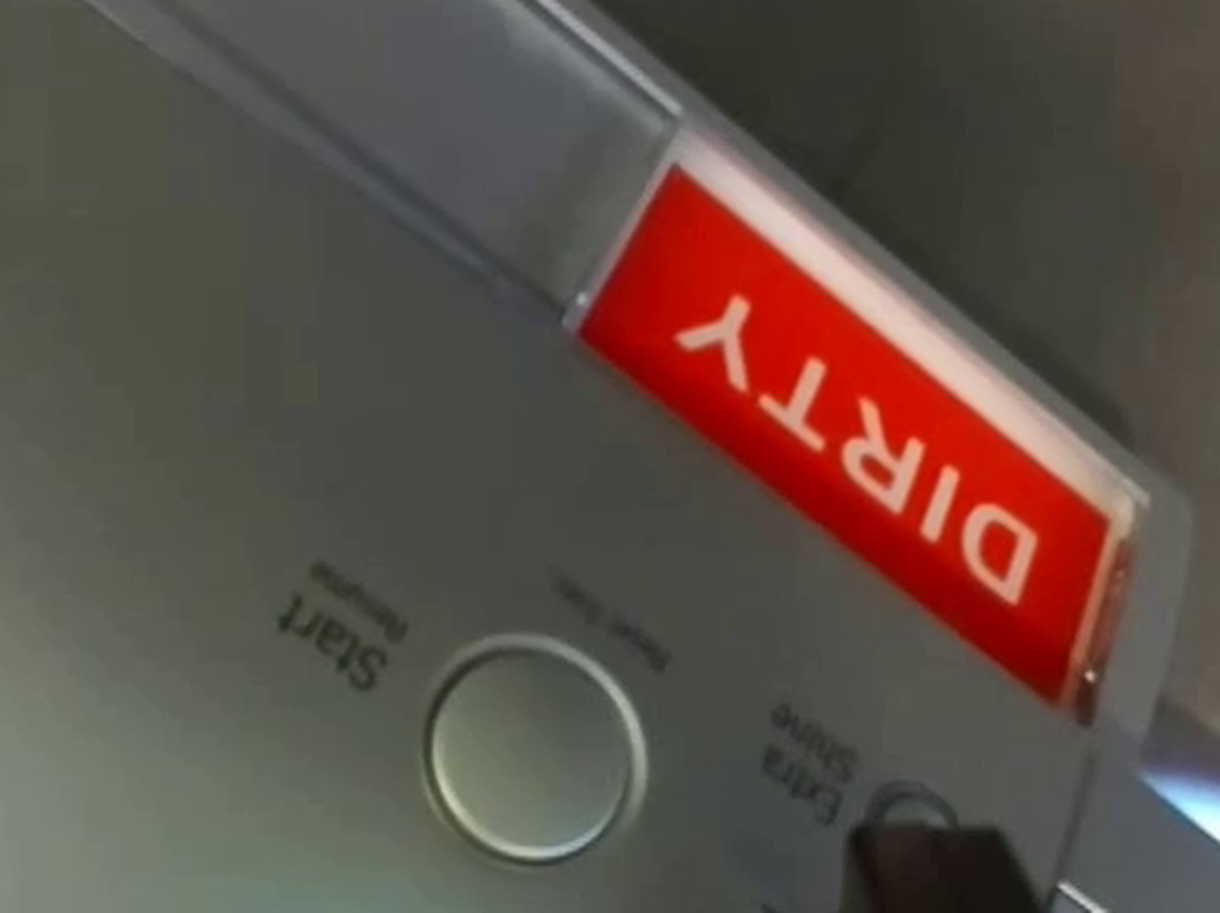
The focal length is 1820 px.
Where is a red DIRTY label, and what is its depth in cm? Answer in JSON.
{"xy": [728, 332], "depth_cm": 21.4}
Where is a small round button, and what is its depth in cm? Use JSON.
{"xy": [530, 728], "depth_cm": 17.4}
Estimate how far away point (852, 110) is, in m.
0.872
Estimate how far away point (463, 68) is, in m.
0.207
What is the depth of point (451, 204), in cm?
19.7
